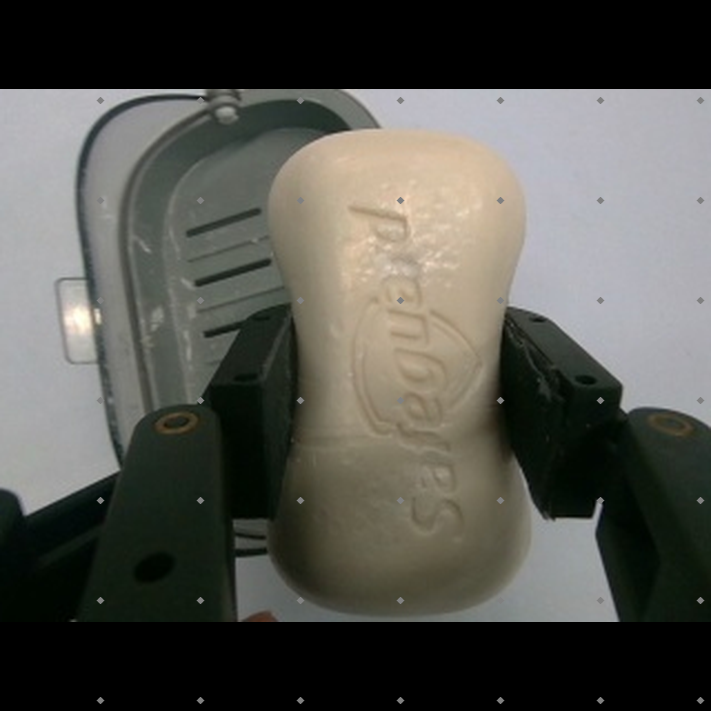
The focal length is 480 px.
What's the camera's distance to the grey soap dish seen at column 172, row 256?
145 mm
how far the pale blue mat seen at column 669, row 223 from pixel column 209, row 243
173 mm
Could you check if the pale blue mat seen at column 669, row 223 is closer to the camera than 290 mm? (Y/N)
Y
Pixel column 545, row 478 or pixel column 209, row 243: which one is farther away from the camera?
pixel column 209, row 243
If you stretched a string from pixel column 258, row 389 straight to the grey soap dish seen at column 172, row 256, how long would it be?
89 mm
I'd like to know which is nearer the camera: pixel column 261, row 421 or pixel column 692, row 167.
pixel column 261, row 421
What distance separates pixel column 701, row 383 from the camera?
179 mm
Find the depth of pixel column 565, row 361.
78 mm
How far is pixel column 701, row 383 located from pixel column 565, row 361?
140 mm
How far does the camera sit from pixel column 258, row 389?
73 mm
